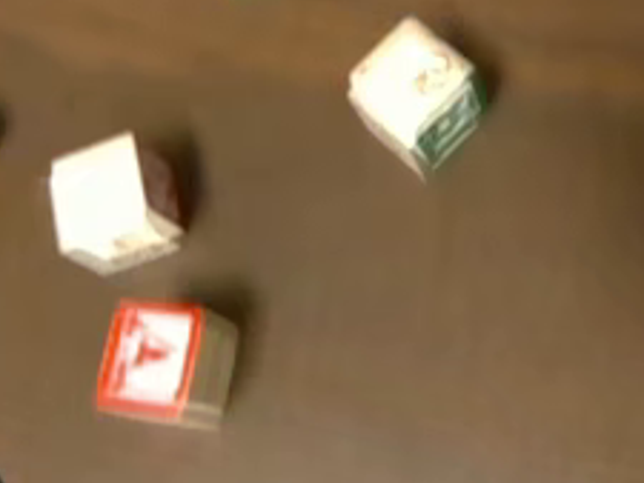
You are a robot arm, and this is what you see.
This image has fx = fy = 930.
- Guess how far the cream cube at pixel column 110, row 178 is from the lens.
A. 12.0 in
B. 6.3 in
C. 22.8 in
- A
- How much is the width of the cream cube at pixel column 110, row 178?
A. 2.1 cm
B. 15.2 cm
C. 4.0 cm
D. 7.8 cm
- C
